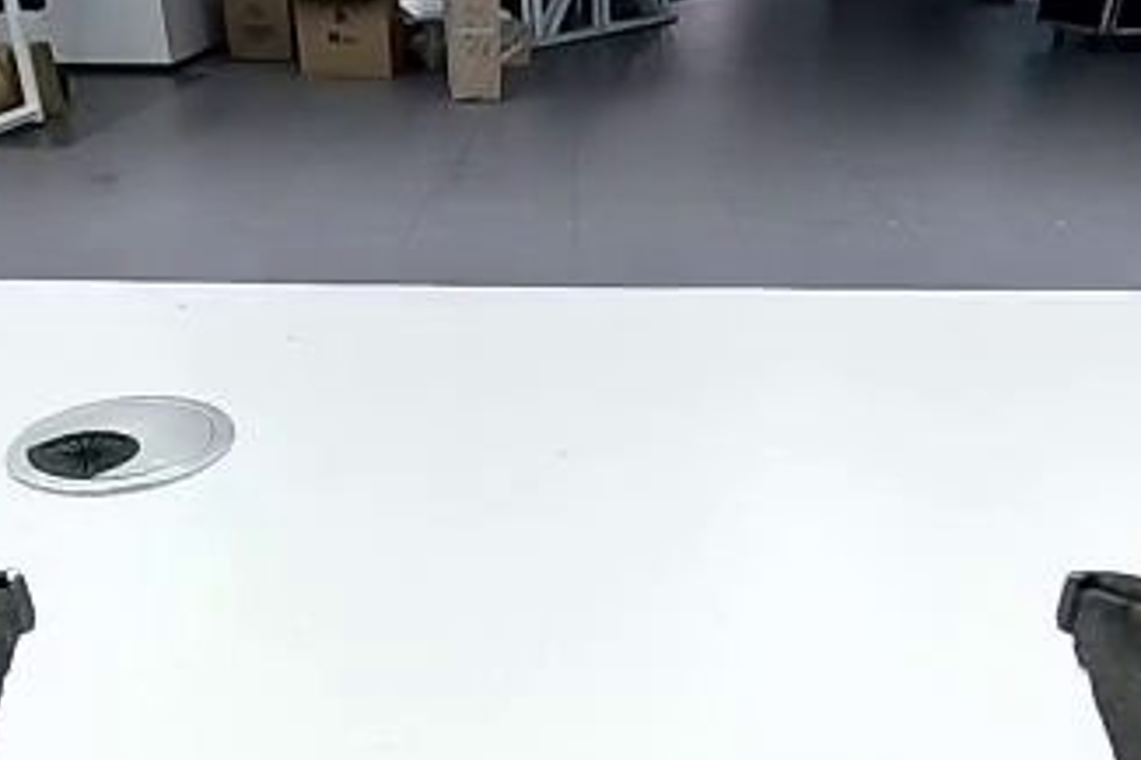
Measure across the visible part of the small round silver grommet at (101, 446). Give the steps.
Actual size ≈ 7.9 cm
Edges: (7, 457), (233, 433)
Size in the image = √((233 − 7)² + (457 − 433)²) = 227 px
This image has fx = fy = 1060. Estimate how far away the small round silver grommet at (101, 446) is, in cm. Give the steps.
Depth = focal length × actual size ÷ size in the image = 1060 × 7.9 ÷ 227 = 36.9 cm
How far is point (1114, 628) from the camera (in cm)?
9.0
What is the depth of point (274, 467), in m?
0.374
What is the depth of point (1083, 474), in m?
0.374
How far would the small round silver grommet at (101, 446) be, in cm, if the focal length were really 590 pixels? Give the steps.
Depth = focal length × actual size ÷ size in the image = 590 × 7.9 ÷ 227 = 20.5 cm
